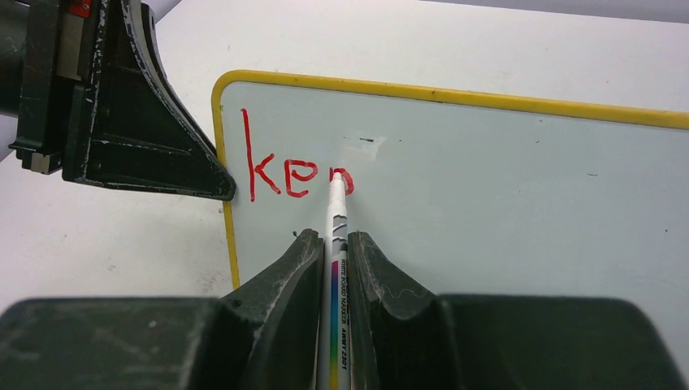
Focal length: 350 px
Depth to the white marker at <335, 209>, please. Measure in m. 0.164m
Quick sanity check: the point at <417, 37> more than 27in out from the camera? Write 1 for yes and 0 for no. 0
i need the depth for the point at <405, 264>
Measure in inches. 8.2in
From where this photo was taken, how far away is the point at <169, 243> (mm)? 379mm
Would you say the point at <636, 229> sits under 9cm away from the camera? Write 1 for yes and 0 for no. 0
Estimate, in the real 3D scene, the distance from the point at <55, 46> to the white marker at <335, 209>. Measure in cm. 14.6cm
